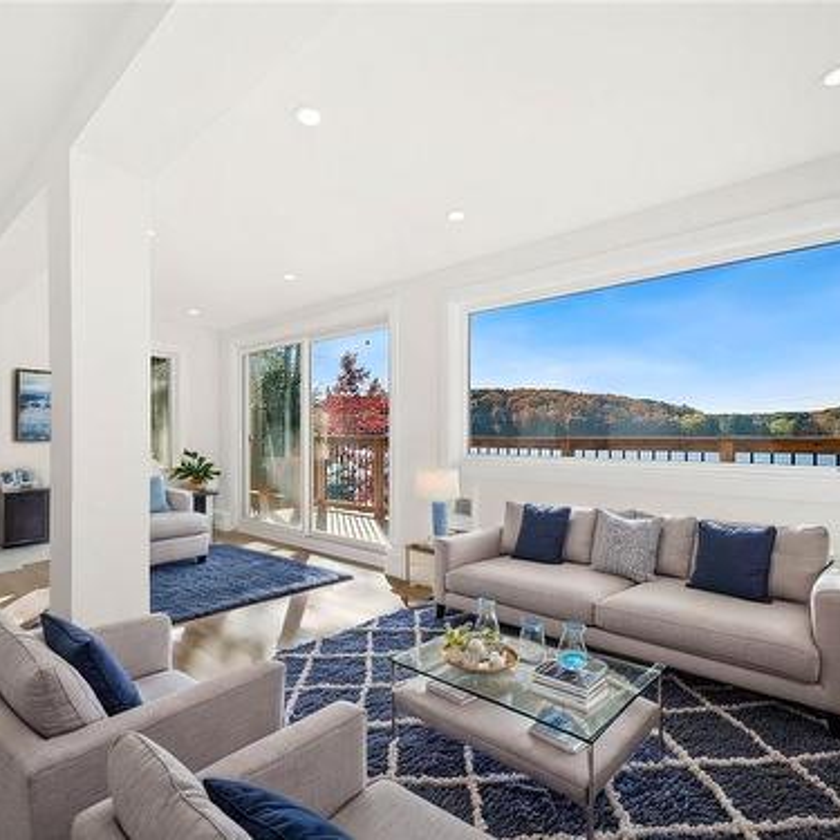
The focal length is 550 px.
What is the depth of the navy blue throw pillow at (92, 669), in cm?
157.7
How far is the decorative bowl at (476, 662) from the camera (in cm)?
224.3
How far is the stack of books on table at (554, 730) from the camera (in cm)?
186.3
